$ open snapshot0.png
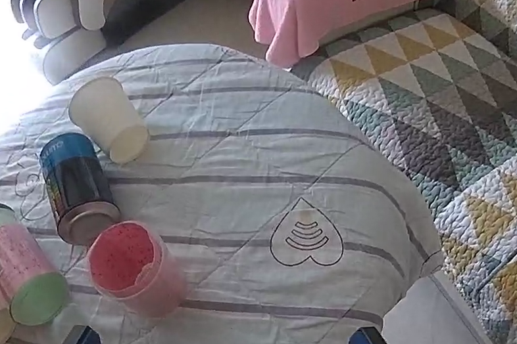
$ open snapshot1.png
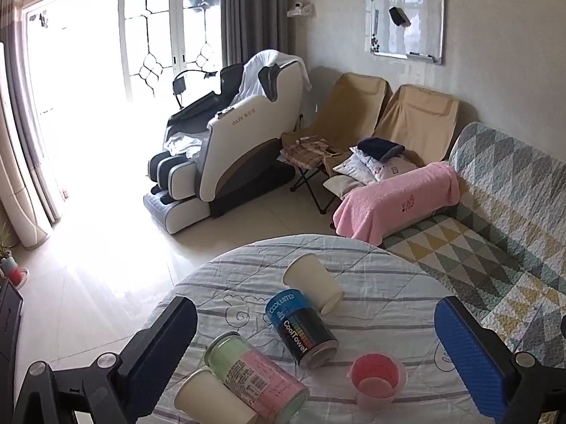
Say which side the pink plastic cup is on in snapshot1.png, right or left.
right
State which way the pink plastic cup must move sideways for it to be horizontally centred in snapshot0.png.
right
